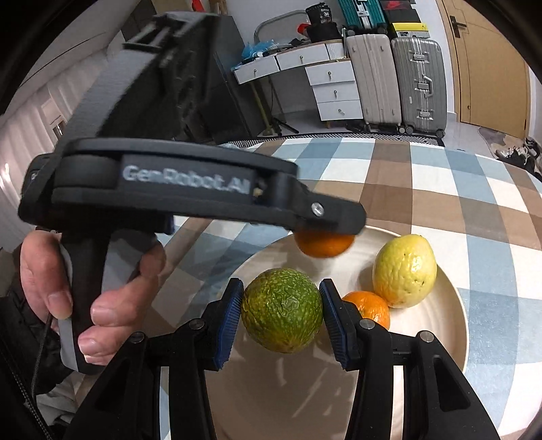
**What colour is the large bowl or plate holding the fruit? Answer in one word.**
White

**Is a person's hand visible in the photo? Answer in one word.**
Yes

**What's the camera depth reading for the surface at <400, 385>? A rough figure will do.**
From the viewpoint of this photo, the surface at <400, 385> is 10 cm away.

**Which is further into the scene, the surface at <167, 113> or the surface at <301, 62>?**
Between the surface at <167, 113> and the surface at <301, 62>, the greater distance from the camera belongs to the surface at <301, 62>.

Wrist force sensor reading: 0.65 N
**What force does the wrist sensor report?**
0.65 N

**The surface at <280, 100> or the green fruit at <282, 315>, which one's closer?**
Comparing how far the green fruit at <282, 315> and the surface at <280, 100> are from the camera, the nearer is the green fruit at <282, 315>.

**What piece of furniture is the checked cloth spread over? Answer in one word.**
Table

